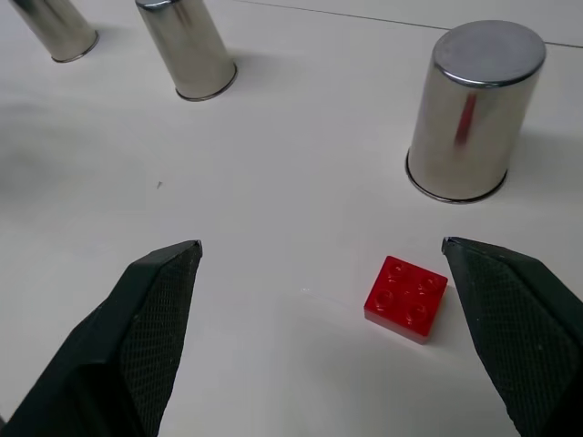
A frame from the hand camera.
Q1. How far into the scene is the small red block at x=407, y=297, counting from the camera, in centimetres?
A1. 17.0 cm

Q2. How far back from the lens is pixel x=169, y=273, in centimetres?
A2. 7.9 cm

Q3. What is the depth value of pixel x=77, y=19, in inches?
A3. 15.0 in

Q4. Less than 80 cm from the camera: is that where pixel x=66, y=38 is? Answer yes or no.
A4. yes

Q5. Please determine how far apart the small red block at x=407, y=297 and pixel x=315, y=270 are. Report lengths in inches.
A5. 2.1 in

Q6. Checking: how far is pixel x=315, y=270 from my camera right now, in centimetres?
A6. 20.4 cm

